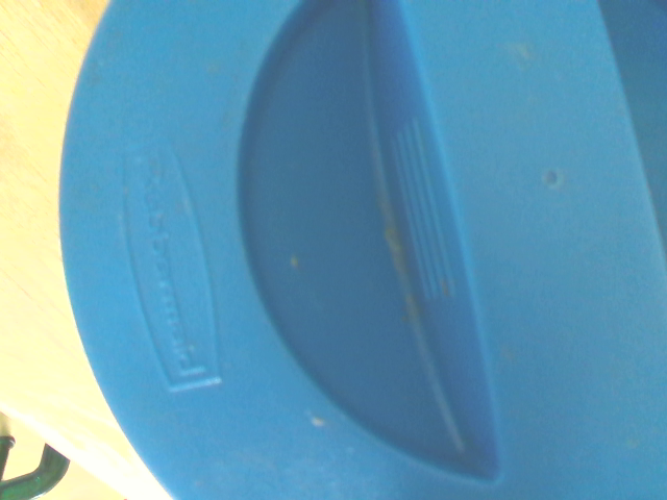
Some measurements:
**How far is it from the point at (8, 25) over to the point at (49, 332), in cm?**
18.9 cm

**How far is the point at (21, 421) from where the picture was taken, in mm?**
431 mm

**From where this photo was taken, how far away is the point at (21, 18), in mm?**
281 mm

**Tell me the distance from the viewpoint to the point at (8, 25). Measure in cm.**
28.1 cm

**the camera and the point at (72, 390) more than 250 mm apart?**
yes

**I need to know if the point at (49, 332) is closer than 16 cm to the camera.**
no

